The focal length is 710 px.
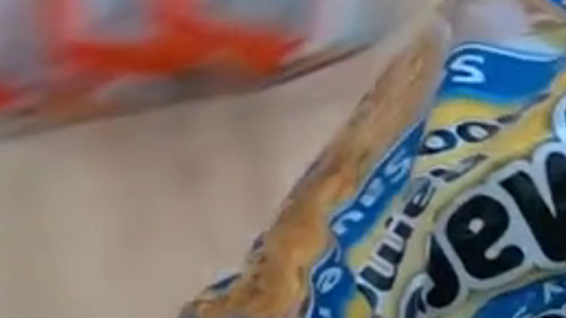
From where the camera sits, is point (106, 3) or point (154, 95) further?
point (154, 95)

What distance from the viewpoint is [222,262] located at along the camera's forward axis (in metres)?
0.372

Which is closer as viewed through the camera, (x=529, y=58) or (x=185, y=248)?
(x=529, y=58)

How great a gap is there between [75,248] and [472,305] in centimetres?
32.9

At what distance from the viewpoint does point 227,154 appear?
376mm

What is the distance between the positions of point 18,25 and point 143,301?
0.157 metres

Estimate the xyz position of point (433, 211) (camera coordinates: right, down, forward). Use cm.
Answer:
(2.3, 0.8, 10.8)

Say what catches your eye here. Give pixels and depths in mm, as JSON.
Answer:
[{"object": "blue-and-yellow noodle packet", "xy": [560, 207], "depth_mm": 102}]

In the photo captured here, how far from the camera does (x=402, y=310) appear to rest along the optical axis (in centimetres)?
10.5

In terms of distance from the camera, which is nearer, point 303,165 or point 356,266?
point 356,266

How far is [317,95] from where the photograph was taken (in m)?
0.362

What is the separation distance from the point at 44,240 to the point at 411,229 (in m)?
0.337

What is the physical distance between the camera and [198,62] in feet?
1.010

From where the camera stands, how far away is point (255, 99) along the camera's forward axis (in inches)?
14.69

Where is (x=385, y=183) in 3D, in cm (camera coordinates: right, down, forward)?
(1.8, 0.4, 12.2)

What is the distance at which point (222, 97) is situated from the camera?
37.9cm

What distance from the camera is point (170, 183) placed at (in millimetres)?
385
